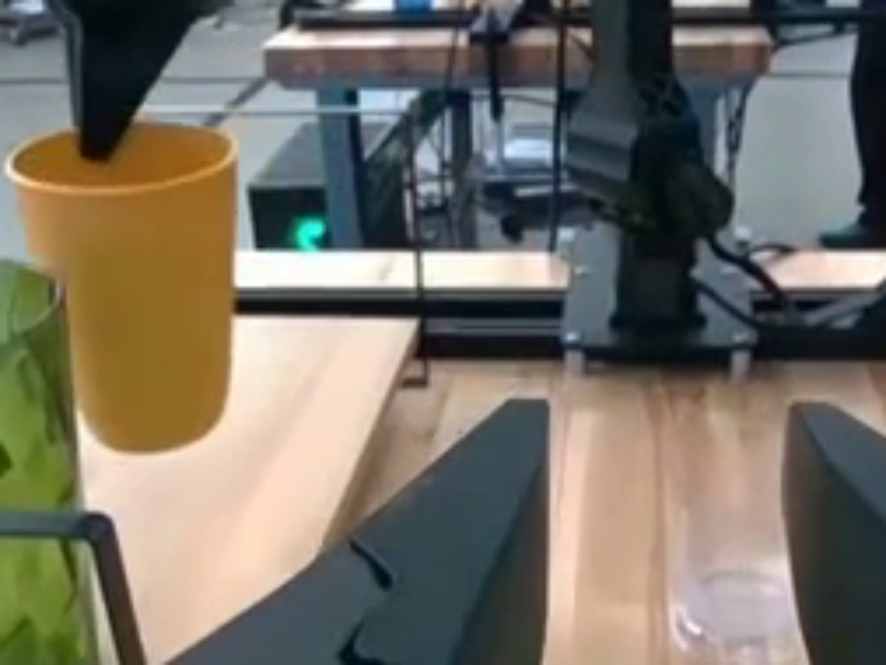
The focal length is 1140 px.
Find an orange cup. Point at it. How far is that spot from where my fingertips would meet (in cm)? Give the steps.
Where the fingertips would meet: at (688, 460), depth ≈ 11.0 cm
Orange cup: at (134, 215), depth ≈ 42.5 cm
Forward = object depth - fingertip depth = 42.5 - 11.0 = 31.5 cm
Right of the fingertips ≈ -17.8 cm
Down from the fingertips ≈ -3.7 cm
Straight-line distance = √(forward² + right² + down²) = √(31.5² + (-17.8)² + (-3.7)²) = 36.4 cm
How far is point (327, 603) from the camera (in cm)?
6.7
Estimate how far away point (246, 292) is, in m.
0.829
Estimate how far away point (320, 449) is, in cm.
57.4
